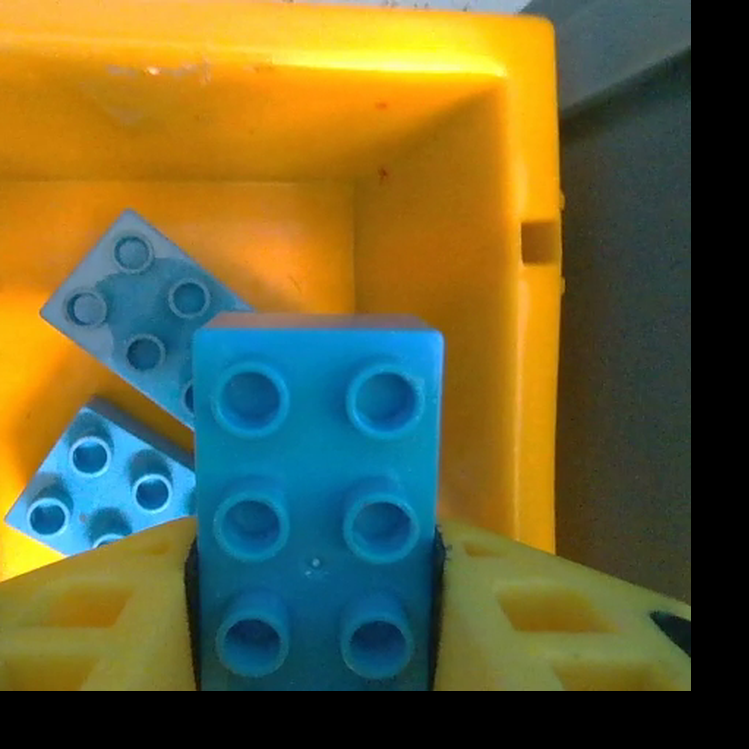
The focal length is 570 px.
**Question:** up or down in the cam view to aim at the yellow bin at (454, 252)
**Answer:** Up

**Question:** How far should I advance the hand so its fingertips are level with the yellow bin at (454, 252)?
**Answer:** 3.4 centimetres

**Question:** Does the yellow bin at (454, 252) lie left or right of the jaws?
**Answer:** Right

